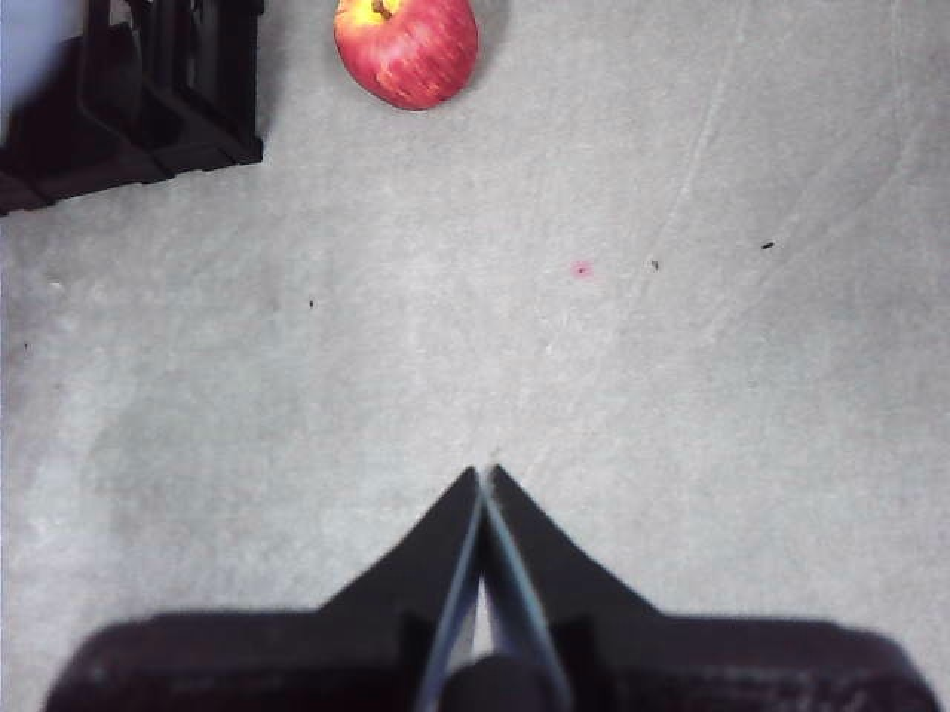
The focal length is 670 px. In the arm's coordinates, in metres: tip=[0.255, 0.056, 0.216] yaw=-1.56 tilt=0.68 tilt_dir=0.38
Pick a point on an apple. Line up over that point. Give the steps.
Apple: pixel (408, 49)
Spot straight below the gripper: (605, 512)
Error right in the image ≈ -0.084 m
Error up in the image ≈ 0.229 m
Image right, in the arm's axes = (cos(yaw), sin(yaw)) = (cos(-1.56), sin(-1.56)) = (0.011, -1.000)
Image up, in the arm's axes = (-sin(yaw), cos(yaw)) = (1.000, 0.011)
Move = error right × image right + error up × image up = -0.084 × (0.011, -1.000) + 0.229 × (1.000, 0.011) = (0.228, 0.087) m
Goal = tip + move = (0.255, 0.056) + (0.228, 0.087) = (0.483, 0.143) m
Length of the move = √(0.228² + 0.087²) = 0.244 m
Lined up to begin with (within 0.02 m)? 0.244 ≥ 0.02, so no
